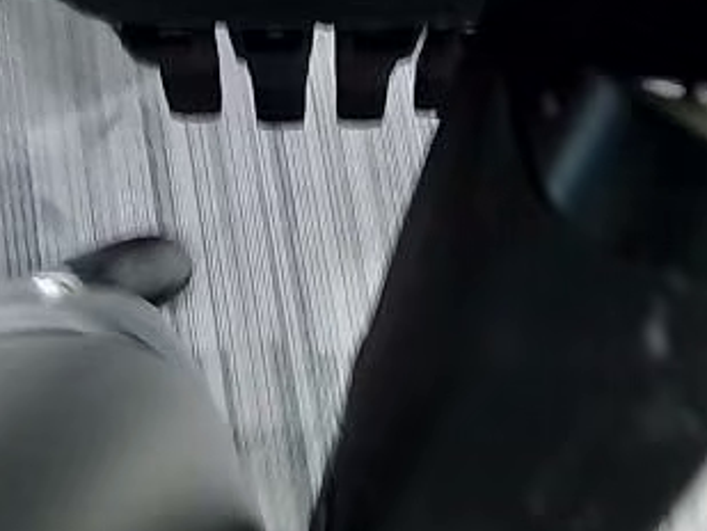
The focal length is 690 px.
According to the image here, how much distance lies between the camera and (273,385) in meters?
0.648

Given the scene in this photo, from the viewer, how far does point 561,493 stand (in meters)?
0.064

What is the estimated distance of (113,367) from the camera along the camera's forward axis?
15.0cm

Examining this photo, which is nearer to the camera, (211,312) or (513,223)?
(513,223)

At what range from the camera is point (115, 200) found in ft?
2.030

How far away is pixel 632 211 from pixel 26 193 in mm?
628

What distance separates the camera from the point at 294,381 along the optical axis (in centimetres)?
65.6

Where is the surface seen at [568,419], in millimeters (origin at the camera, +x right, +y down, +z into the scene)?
(18, 13, 59)

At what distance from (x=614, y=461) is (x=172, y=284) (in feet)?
1.920

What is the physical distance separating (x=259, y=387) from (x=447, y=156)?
1.992ft

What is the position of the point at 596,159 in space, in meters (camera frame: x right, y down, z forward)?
(0.017, -0.007, 0.048)

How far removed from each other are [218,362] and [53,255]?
17.3 cm

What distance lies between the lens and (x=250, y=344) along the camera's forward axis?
646 mm

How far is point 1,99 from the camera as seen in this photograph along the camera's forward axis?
1.953ft

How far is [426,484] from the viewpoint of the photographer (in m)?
0.066

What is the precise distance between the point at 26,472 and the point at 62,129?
0.570 m

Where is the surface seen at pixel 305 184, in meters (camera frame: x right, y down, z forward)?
(-0.048, -0.081, 0.685)

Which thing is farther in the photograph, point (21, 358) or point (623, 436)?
point (21, 358)

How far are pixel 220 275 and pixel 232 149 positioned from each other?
12.3cm

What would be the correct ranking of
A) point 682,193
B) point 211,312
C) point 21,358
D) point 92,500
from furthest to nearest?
1. point 211,312
2. point 21,358
3. point 92,500
4. point 682,193

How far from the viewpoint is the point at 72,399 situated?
0.130m

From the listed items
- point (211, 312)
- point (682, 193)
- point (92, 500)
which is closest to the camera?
point (682, 193)

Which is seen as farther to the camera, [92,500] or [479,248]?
[92,500]
